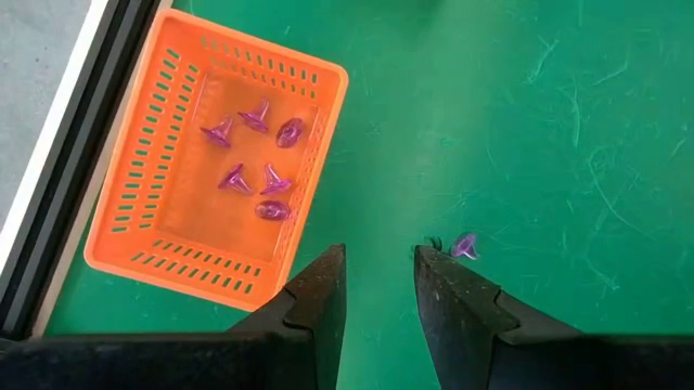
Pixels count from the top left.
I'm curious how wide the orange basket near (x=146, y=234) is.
Looks like 11.3 centimeters.
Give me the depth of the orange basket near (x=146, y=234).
The orange basket near (x=146, y=234) sits about 23.6 centimeters away.
